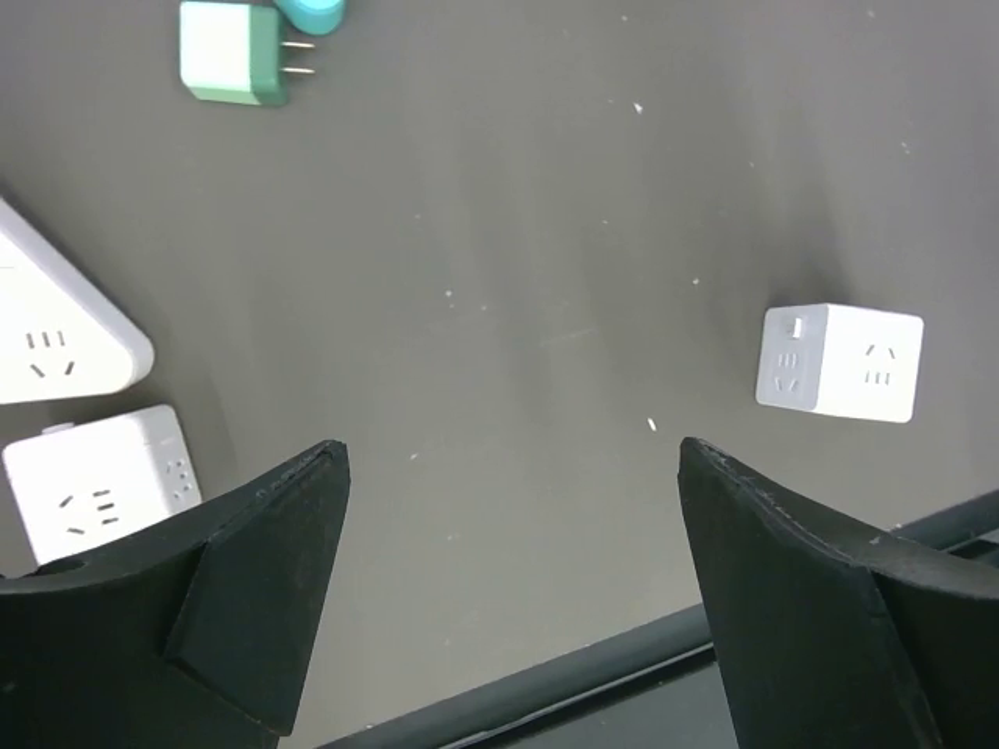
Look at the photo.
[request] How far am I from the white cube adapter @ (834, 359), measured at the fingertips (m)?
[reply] 0.243 metres
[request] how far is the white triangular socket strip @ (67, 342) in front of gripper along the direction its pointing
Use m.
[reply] 0.106 metres
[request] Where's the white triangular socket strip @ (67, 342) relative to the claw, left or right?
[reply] left
